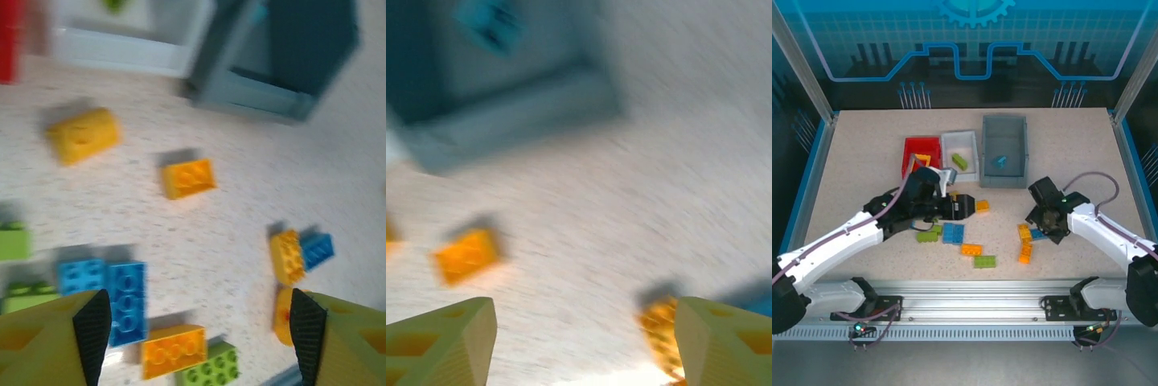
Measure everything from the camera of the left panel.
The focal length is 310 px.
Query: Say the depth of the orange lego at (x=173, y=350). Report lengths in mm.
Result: 275 mm
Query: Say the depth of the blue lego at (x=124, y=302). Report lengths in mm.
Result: 253 mm
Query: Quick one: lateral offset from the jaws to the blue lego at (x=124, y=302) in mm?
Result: left 61 mm
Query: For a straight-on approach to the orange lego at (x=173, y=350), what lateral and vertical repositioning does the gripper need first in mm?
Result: left 24 mm, down 176 mm
